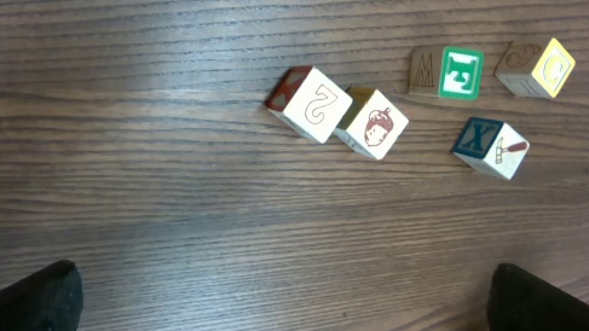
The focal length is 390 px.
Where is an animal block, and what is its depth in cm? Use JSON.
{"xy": [309, 102], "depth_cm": 20.5}
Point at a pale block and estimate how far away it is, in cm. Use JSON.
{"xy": [373, 123], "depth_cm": 22.1}
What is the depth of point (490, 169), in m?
0.266
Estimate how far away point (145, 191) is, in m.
0.215
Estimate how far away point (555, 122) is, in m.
0.310
